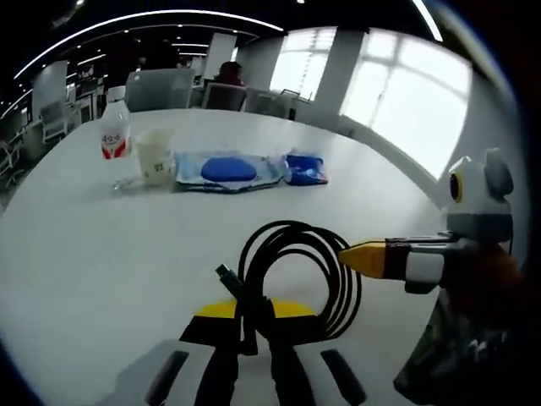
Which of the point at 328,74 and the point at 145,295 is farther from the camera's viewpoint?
the point at 328,74

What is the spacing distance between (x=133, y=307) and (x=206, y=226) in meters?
0.145

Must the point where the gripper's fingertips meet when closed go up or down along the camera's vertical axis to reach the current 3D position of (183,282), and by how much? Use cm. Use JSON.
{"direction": "down", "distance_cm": 2.3}

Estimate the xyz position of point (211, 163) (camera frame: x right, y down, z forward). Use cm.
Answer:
(-9.9, -10.1, 33.3)

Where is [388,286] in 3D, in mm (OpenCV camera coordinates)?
(203, 114, 219)

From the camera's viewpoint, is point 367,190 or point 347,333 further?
point 367,190

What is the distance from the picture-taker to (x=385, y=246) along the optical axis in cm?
10.9

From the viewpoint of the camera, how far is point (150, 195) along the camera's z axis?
10.03 inches

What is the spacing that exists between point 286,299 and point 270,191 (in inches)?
7.77

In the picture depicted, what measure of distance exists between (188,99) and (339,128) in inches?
100.24

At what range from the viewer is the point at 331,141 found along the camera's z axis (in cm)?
74.1

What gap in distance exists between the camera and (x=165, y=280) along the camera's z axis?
168 millimetres

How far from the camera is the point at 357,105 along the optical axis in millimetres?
2190

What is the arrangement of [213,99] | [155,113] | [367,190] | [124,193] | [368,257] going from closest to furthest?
[368,257] < [124,193] < [367,190] < [155,113] < [213,99]

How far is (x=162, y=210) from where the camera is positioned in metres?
0.239

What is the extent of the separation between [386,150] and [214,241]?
8.256 feet

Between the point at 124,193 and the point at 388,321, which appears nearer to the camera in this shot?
the point at 388,321

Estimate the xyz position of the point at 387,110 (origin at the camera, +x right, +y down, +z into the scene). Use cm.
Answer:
(174.4, -145.8, 171.4)

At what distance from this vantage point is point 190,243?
0.693 feet

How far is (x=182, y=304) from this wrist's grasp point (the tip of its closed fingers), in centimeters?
9.5

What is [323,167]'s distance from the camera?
17.89 inches

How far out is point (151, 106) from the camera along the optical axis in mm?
750

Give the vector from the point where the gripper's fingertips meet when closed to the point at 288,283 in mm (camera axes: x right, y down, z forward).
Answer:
(34, 31, 76)

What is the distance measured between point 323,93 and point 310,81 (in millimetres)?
474

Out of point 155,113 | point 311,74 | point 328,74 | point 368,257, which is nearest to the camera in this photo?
point 368,257

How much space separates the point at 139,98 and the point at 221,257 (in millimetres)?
1110

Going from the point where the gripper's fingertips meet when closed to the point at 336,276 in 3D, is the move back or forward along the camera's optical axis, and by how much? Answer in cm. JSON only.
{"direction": "forward", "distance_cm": 3.0}
